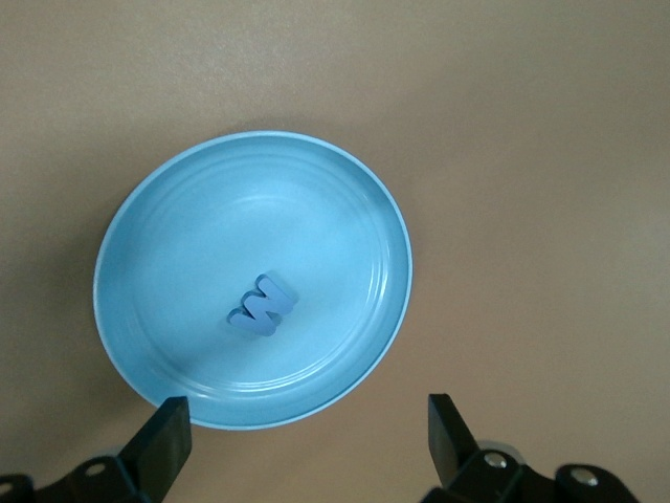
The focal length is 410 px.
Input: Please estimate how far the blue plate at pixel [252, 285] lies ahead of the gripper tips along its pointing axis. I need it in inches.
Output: That'd be 4.3 in.
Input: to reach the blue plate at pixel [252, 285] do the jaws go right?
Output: no
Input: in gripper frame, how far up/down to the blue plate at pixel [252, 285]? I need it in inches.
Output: Go 1.0 in up.
